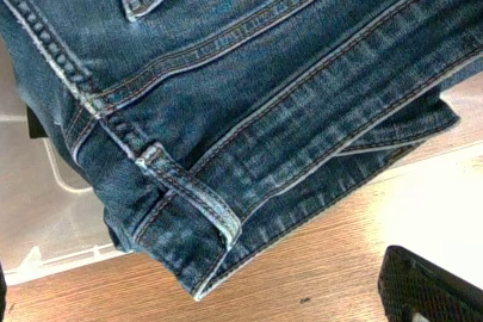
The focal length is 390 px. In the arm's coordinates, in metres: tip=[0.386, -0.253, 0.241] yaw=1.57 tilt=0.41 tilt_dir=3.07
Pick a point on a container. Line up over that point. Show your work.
Container: at (20, 206)
Where the gripper would land: (187, 198)
Offset right in the image ≈ -0.113 m
Offset up in the image ≈ -0.026 m
Image right, in the arm's axes = (cos(yaw), sin(yaw)) = (cos(1.57), sin(1.57)) = (0.001, 1.000)
Image up, in the arm's axes = (-sin(yaw), cos(yaw)) = (-1.000, 0.001)
Move = offset right · image right + offset up · image up = -0.113 · (0.001, 1.000) + (-0.026) · (-1.000, 0.001) = (0.026, -0.113) m
Goal = tip + move = (0.386, -0.253) + (0.026, -0.113) = (0.412, -0.366) m
Distance to move = √(0.026² + (-0.113)²) = 0.116 m
Lined up before the move (within 0.02 m)? 0.116 ≥ 0.02, so no
